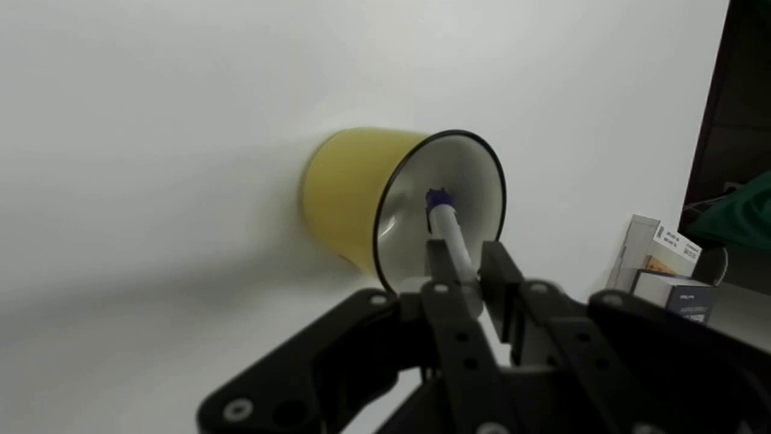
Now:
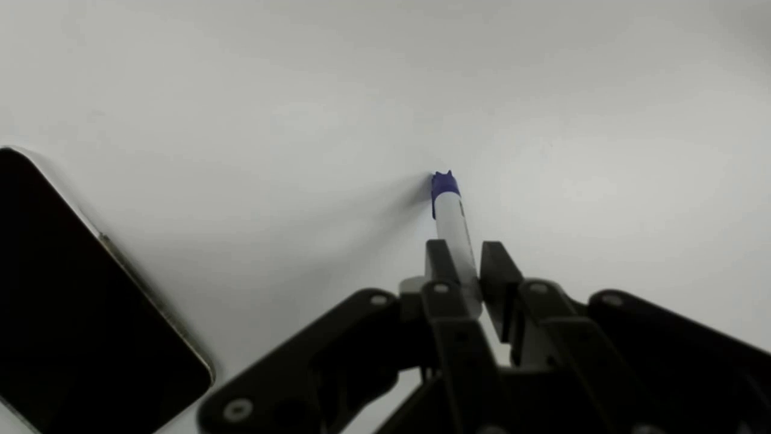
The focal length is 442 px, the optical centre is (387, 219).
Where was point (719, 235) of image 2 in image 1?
out of view
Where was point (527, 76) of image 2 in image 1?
out of view
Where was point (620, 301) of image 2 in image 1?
on the gripper
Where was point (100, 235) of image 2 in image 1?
out of view
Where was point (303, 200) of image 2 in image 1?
out of view
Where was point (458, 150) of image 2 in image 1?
out of view
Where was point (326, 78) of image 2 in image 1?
out of view
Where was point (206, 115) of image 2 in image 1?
out of view
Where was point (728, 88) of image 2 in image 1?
out of view
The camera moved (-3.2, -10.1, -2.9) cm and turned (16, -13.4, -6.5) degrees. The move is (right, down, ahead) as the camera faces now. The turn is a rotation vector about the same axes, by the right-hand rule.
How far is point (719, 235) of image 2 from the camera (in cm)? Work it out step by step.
Same point in image 1: out of view, so can't triangulate
Estimated depth ≈ 39.5 cm
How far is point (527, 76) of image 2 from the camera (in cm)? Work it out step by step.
Same point in image 1: out of view, so can't triangulate
Estimated depth ≈ 30.3 cm
